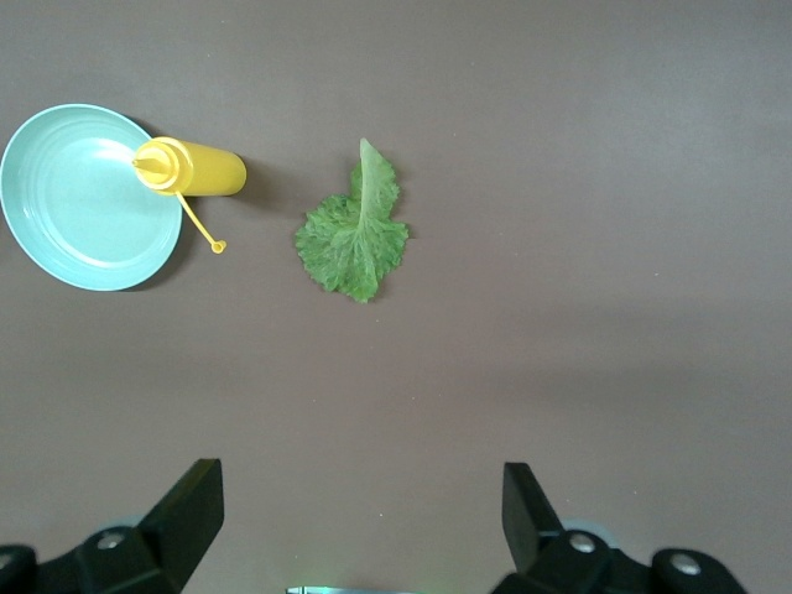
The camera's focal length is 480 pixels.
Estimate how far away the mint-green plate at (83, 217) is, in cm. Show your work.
Real size ~ 19.9 cm
Edge pixels: (48, 108), (125, 287)
Size in the image = sqrt((125 - 48)**2 + (287 - 108)**2) = 195 px
Depth = focal length * real size / size in the image = 480 * 19.9 / 195 = 49.0 cm
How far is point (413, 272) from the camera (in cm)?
54.9
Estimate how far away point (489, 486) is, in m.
0.61
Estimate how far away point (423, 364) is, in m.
0.57
